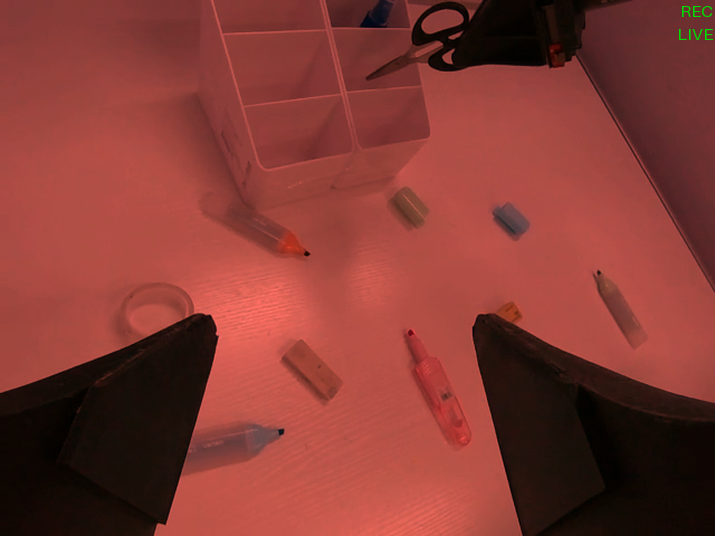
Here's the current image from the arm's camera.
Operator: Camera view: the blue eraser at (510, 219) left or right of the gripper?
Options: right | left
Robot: right
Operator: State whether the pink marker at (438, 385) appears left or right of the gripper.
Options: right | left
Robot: right
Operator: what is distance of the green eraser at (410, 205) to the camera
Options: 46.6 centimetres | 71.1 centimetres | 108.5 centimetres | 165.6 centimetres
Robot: 46.6 centimetres
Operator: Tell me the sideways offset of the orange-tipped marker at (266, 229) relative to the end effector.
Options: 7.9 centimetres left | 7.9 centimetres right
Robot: 7.9 centimetres left
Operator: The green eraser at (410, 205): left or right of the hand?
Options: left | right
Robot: right
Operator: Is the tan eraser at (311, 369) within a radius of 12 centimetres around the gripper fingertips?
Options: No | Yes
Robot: No
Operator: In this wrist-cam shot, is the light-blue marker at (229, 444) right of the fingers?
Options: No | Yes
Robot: No
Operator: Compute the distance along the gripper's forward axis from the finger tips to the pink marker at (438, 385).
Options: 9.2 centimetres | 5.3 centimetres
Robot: 9.2 centimetres
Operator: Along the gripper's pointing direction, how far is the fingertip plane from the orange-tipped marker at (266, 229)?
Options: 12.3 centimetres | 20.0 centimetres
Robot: 20.0 centimetres
